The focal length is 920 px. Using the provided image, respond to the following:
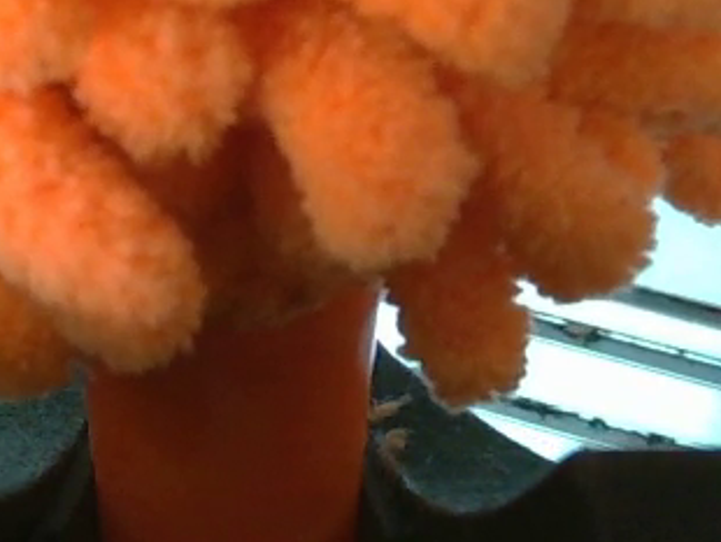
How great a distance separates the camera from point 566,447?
0.310 metres

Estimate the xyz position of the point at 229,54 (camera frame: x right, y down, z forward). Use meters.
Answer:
(-0.008, -0.013, 0.054)

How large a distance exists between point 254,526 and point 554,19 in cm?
5.0

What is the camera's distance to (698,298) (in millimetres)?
290

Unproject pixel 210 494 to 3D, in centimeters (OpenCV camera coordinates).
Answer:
(-1.3, 1.9, 7.9)

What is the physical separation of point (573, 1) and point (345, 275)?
0.076ft

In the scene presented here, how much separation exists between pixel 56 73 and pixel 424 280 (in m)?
0.031

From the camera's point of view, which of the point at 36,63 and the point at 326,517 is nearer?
the point at 36,63

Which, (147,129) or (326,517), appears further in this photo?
(326,517)

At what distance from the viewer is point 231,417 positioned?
0.248ft

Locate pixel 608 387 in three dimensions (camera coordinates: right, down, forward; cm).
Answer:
(7.6, 3.6, 30.4)

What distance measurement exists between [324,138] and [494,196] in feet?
0.049

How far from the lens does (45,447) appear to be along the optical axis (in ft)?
0.271

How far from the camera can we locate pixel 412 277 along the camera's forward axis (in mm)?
70

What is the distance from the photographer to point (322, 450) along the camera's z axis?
8.1cm

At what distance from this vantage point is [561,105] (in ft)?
0.214

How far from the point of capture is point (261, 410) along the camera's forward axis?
0.249ft

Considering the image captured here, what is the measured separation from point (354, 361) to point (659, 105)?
0.103ft

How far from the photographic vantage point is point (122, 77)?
52 mm
